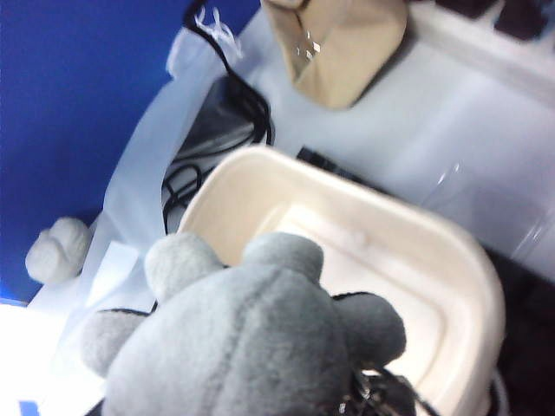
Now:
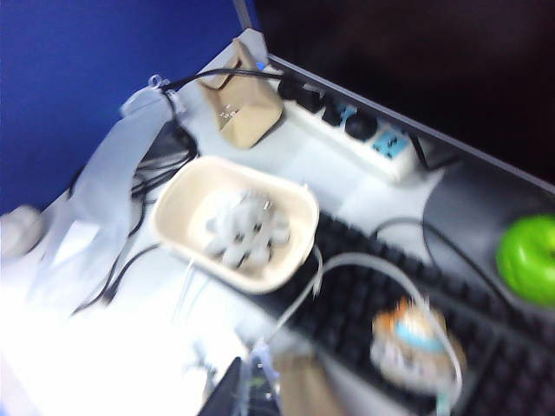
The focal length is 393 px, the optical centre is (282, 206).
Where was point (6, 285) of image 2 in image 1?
[58, 318]
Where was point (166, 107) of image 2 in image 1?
[214, 55]
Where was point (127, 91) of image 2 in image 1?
[167, 40]
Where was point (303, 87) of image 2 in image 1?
out of view
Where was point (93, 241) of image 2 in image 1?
[130, 273]
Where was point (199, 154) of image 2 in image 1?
[270, 128]
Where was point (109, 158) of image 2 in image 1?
[141, 148]
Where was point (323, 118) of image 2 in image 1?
[499, 26]
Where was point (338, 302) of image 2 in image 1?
out of view
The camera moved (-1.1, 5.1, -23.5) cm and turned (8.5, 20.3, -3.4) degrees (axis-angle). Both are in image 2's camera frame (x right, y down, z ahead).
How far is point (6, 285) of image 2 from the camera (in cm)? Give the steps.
Same point in image 1: (58, 318)
Lens distortion: small
With the camera's turn undone = (58, 318) rotated by (-8.5, -20.3, 3.4) degrees = (-227, 416)
Disparity in x = -227 - 6 = -233 px
Pixels from centre = -227 - 282 = -509 px
Depth = (focal length * move right - pixels from centre * move ahead) / disparity = (393 * (-1.1) - (-509) * (-23.5)) / (-233) = (-432.3 - 11961.5) / (-233) = -12393.8 / (-233) = 53.2 cm
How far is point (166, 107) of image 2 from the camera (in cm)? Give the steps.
Same point in image 1: (214, 55)
Lens distortion: small
With the camera's turn undone = (214, 55) rotated by (-8.5, -20.3, 3.4) degrees = (70, 96)
Disparity in x = 70 - 166 = -96 px
Pixels from centre = 70 - 282 = -212 px
Depth = (focal length * move right - pixels from centre * move ahead) / disparity = (393 * (-1.1) - (-212) * (-23.5)) / (-96) = (-432.3 - 4982) / (-96) = -5414.3 / (-96) = 56.4 cm
